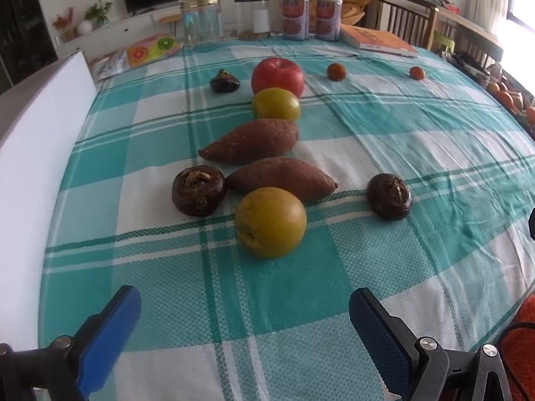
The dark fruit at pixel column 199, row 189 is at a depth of 19.5 cm.
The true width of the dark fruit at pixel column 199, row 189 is 4.3 cm.
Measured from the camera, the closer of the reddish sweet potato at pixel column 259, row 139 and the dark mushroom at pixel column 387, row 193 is the dark mushroom.
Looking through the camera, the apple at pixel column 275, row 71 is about 26.1 cm away.
